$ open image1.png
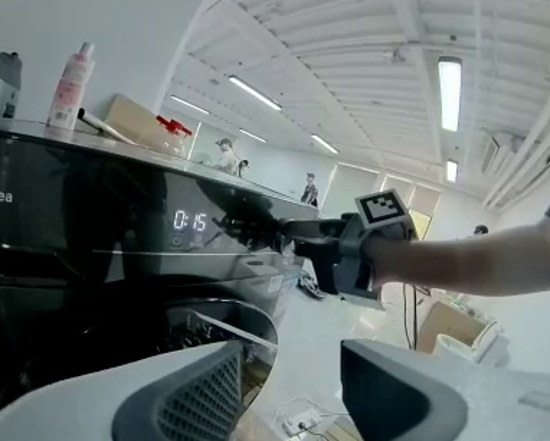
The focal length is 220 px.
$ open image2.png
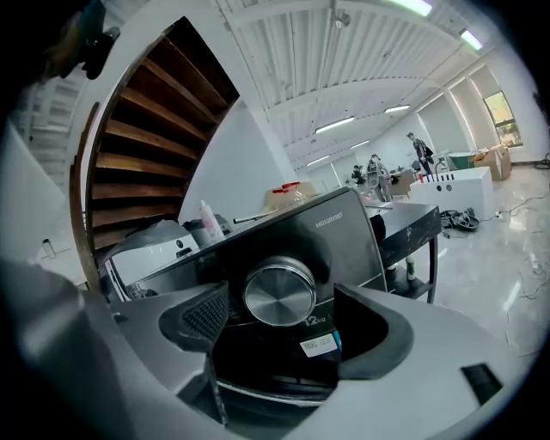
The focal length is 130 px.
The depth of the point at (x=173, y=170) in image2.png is 128.8 cm.
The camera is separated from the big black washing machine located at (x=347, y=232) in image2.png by 11.2 cm.
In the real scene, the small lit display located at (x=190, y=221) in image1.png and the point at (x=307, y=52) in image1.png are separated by 315.2 cm, point to point.
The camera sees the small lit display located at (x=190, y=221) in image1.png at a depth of 24.5 cm.
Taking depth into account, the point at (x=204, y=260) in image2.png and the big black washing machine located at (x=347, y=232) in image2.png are 14.7 cm apart.
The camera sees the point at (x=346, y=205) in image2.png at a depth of 11.2 cm.
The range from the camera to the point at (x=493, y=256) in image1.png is 19.2 cm.
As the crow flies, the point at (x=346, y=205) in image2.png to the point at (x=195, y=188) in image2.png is 197.6 cm.
